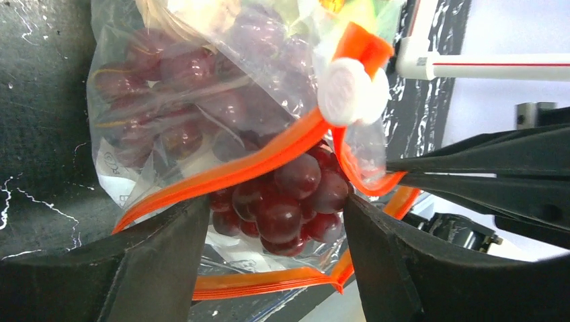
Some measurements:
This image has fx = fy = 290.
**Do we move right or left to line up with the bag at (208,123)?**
Left

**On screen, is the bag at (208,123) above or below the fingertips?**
Above

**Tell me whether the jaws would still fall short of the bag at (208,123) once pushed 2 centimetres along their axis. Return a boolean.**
False

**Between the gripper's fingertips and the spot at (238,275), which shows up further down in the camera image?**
The spot at (238,275)

